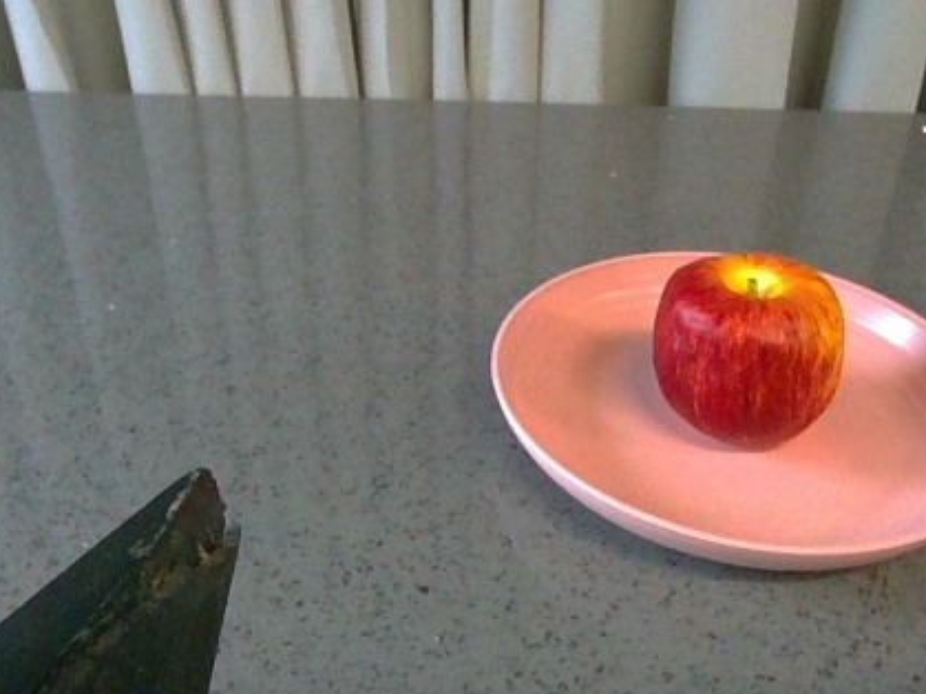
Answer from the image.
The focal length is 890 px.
If I push the apple from its right side, will it move toward the centre or away from the centre of the photo?

toward the centre

To centre the apple in a zoomed-in view, which direction should the image itself be dragged, right or left?

left

